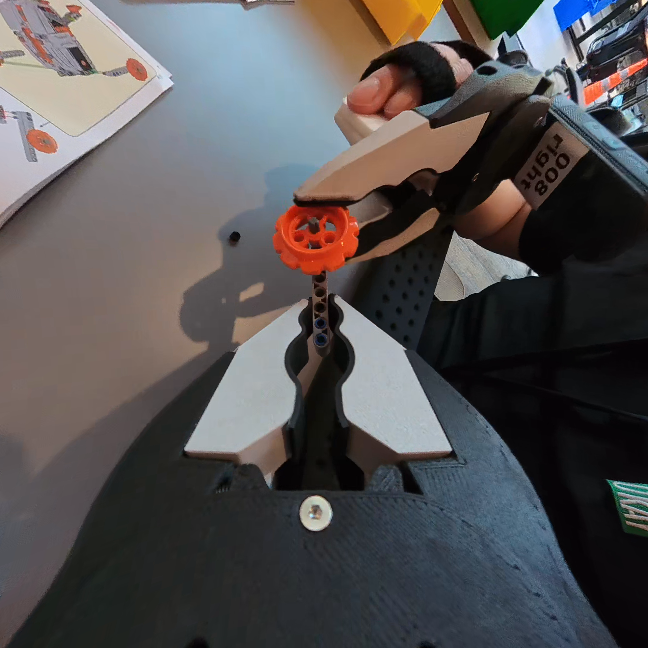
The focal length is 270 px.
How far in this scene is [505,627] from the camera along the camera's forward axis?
38mm

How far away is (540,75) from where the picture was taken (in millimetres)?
133

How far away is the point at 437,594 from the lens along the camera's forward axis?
4.1 centimetres

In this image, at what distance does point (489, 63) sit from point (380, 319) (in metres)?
0.195

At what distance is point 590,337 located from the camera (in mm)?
243

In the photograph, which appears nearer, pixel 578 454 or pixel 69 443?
pixel 69 443

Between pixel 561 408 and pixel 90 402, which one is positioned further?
pixel 561 408

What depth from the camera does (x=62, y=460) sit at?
0.158 metres

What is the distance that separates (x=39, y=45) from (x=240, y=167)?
13.2 centimetres

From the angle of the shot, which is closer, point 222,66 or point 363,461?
point 363,461

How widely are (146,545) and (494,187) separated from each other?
0.800 ft

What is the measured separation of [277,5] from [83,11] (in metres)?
0.190

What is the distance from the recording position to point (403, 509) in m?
0.051

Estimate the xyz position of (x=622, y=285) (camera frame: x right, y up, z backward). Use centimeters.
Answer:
(27.1, 3.5, -24.7)

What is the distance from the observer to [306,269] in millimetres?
119

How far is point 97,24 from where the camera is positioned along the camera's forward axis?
191 millimetres

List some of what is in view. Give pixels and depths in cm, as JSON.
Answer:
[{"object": "slim grey beam", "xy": [321, 315], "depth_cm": 13.0}, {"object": "open instruction booklet", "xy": [70, 87], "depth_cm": 17.9}, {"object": "orange toothed wheel", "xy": [315, 242], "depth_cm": 12.0}]

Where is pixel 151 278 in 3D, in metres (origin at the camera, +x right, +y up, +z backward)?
(-0.122, 0.032, -0.193)
